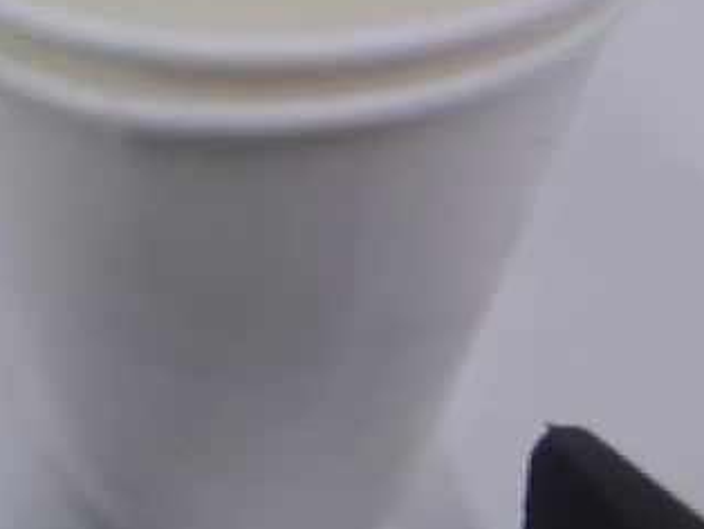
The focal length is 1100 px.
Prompt: How much distance separates the camera from point (622, 359), in millimetres? Digits only.
Response: 177

Prompt: distance camera point (673, 400)
Report lengths in millimetres. Digits only.
Response: 173

Prompt: Does point (420, 359) fall at a range of less than 100mm from the camera? (yes/no)
Response: no

Prompt: Camera-to-point (532, 429) range, in millimetres? Digits only.
Response: 166

Prompt: Guess how far point (512, 364) is from the lens. Report lengths in millimetres. Digits only.
Response: 174

